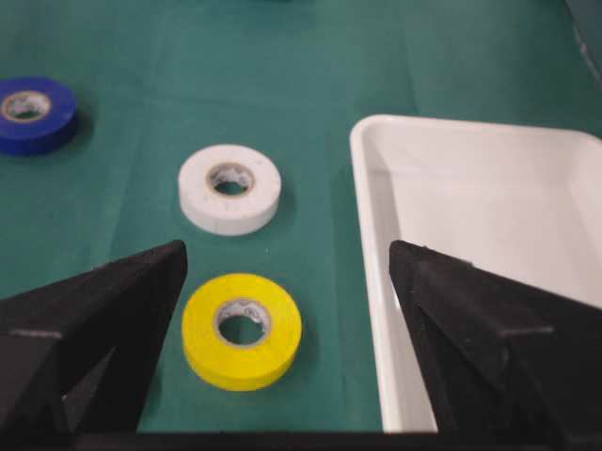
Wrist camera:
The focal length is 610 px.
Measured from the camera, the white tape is 42 cm away.
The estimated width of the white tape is 7 cm.
